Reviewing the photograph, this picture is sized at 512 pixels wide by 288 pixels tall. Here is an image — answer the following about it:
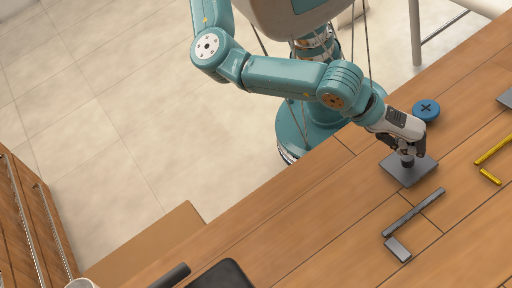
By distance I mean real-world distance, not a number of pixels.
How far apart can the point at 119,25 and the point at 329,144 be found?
2.487m

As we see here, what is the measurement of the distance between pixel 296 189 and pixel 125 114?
1.754 m

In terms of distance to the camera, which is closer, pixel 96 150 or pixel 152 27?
pixel 96 150

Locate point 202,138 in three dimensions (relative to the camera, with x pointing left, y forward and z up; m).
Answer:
(0.259, 2.335, 0.027)

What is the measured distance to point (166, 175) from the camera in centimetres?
225.4

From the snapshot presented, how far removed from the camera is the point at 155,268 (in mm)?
1065

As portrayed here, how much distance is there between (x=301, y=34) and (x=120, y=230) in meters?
1.270

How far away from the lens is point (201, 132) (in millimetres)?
2363

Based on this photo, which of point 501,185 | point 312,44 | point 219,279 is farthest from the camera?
point 312,44

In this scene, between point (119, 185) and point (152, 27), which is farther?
point (152, 27)

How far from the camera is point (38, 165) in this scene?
2572 mm

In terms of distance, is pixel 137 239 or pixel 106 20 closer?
pixel 137 239

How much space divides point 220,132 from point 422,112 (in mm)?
1366

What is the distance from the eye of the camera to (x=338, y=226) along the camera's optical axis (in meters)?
0.998

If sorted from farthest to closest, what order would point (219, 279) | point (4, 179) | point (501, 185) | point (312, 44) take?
point (4, 179) → point (312, 44) → point (501, 185) → point (219, 279)

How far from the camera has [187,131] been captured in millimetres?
2397

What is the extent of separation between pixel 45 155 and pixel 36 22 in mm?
1487

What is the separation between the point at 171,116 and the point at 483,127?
173.3 cm

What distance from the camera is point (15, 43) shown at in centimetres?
350.4

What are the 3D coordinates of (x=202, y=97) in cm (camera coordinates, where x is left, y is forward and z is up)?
(28.0, 252.3, 24.3)

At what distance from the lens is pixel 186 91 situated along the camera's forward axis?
2.593 meters

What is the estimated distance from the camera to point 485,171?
0.966 m

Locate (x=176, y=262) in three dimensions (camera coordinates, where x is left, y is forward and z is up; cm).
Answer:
(17.4, 105.9, -26.0)
